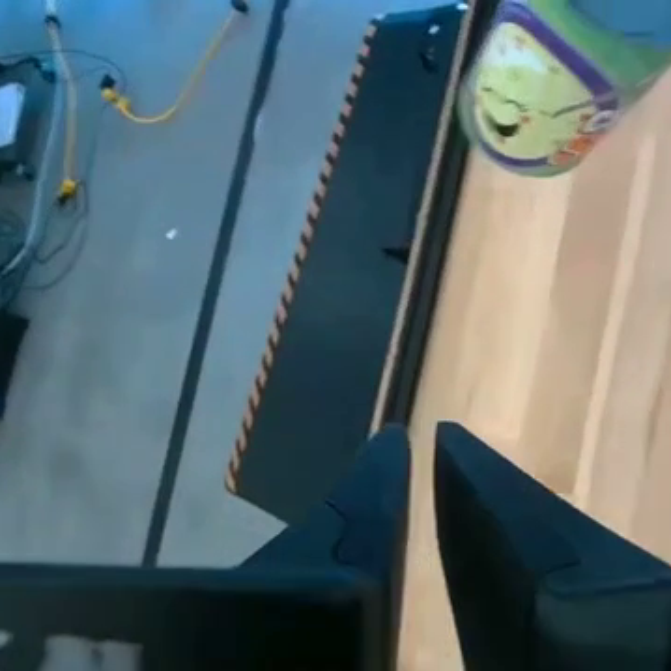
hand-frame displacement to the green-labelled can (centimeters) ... right: 6.0, up: 7.7 and forward: 12.5
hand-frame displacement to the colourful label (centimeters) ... right: 5.4, up: 6.5 and forward: 13.9
